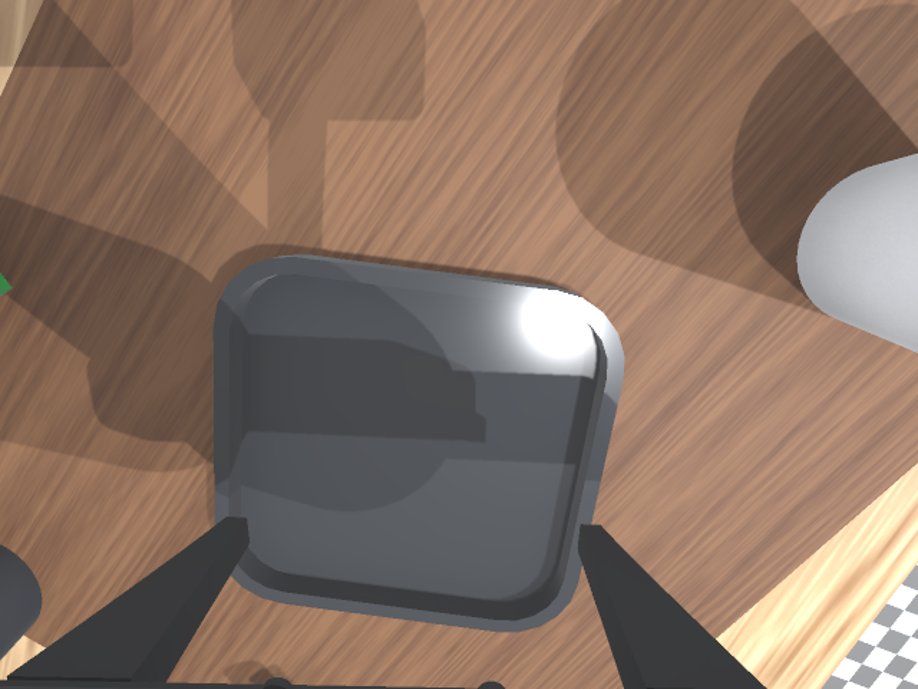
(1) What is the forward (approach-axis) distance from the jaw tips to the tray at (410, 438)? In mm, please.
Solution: Looks like 47 mm.
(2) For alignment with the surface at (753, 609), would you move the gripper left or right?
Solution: Right, no doubt.
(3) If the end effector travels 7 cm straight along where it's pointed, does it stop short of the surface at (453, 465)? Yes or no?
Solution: no
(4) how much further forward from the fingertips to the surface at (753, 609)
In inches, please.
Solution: 1.7 in.
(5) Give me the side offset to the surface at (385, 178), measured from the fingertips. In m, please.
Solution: 0.012 m to the left to line up with the surface at (385, 178).
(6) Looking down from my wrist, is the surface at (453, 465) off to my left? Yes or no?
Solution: no
